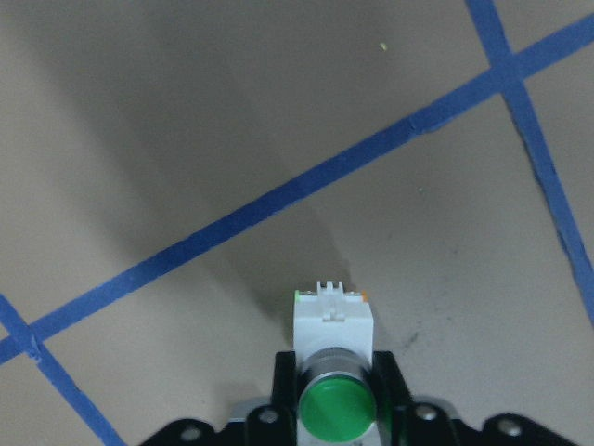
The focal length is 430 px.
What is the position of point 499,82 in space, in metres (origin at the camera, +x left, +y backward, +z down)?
(-0.080, -0.174, -0.056)

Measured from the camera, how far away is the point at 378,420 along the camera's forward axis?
142 mm

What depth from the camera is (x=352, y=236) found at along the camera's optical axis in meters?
0.19

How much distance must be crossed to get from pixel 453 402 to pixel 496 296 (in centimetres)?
6.0

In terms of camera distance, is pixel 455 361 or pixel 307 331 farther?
pixel 455 361

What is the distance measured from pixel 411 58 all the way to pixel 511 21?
42 mm

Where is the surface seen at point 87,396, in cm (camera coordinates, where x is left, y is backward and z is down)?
(10.3, -20.5, 8.4)

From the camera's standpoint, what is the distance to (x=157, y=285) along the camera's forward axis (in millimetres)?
192

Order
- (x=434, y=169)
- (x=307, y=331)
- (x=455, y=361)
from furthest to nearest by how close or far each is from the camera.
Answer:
(x=455, y=361), (x=434, y=169), (x=307, y=331)

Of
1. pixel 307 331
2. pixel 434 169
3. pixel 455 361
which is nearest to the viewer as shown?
pixel 307 331

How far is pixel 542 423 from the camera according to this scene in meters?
0.22

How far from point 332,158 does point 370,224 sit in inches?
1.33

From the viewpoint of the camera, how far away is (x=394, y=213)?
0.615 feet

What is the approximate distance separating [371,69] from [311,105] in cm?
2.8

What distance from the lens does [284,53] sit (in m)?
0.17

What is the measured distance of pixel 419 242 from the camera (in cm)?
19.1

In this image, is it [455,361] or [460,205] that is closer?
[460,205]

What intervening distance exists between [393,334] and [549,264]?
7.8cm

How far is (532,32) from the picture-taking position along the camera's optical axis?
6.69 inches

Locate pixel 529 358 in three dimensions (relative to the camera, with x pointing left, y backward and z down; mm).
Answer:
(-111, -210, 68)

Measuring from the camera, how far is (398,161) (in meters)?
0.18

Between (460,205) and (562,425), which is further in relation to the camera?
(562,425)

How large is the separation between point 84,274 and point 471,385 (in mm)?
190
